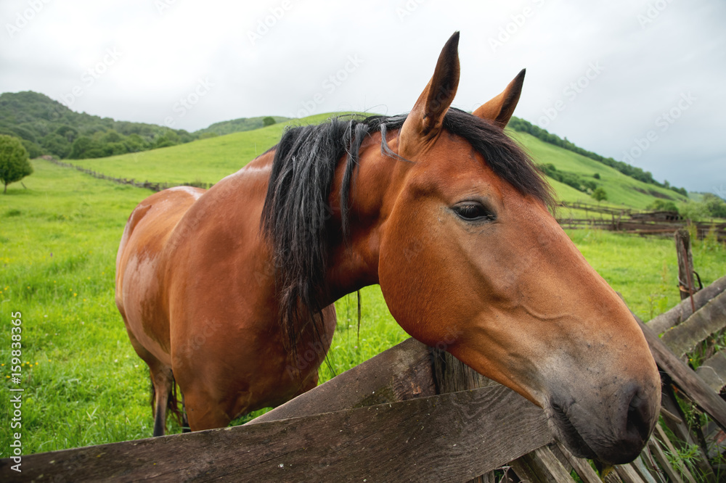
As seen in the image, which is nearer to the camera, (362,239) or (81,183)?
(362,239)

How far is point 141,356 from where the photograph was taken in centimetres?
418

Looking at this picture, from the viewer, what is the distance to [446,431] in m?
1.40

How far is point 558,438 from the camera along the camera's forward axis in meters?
1.31

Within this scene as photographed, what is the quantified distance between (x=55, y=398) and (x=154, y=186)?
3101cm

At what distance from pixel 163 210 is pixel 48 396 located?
244 cm

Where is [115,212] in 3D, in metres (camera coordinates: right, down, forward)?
(-12.49, -1.49, 19.09)

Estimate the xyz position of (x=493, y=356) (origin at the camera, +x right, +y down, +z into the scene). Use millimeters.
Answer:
(501, 442, 1452)

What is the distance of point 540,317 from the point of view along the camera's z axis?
1343mm

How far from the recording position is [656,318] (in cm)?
359

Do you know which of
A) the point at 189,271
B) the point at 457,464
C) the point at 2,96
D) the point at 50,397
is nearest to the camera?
the point at 457,464

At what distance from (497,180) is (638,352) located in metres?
0.78

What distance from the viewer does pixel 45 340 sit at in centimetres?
537

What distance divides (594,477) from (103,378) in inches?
206

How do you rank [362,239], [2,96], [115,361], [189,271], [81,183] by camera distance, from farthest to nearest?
[2,96] → [81,183] → [115,361] → [189,271] → [362,239]

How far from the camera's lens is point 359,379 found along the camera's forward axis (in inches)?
60.4

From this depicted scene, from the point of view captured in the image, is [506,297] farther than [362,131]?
No

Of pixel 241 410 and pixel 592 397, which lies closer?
pixel 592 397

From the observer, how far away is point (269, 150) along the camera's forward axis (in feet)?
8.02

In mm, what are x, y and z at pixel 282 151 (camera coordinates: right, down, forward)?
(-464, -518, 2168)

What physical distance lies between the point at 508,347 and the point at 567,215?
111 centimetres

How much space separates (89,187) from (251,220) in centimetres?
3335

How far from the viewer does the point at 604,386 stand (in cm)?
121
